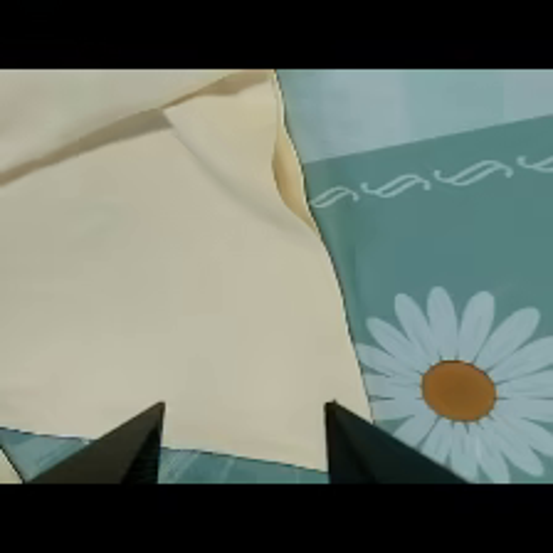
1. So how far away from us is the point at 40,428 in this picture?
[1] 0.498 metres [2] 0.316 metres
1
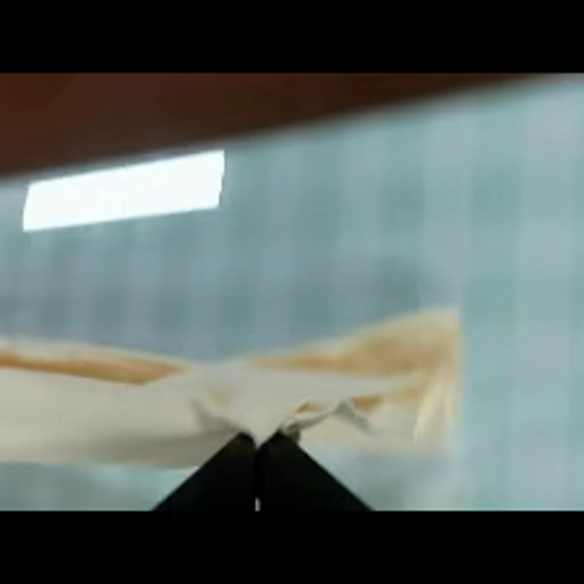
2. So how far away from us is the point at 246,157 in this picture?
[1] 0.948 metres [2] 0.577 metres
2
